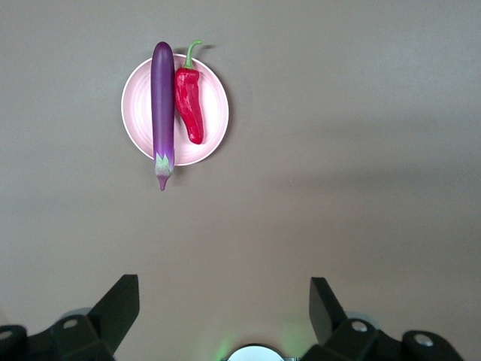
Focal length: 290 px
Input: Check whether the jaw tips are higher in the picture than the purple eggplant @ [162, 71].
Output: No.
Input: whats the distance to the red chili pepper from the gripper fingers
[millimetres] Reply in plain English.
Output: Measured from the fingertips, the red chili pepper is 414 mm away.
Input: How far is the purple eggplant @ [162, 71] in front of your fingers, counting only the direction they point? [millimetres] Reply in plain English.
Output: The forward offset of the purple eggplant from the gripper's fingertips along the gripper's pointing direction is 332 mm.
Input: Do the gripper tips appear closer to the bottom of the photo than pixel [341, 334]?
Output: No.
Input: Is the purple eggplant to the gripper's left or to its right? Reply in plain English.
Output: Measured against the claw, the purple eggplant lies left.
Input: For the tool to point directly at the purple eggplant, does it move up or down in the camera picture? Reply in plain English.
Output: To be aimed dead at the purple eggplant, I should move in my camera view up.
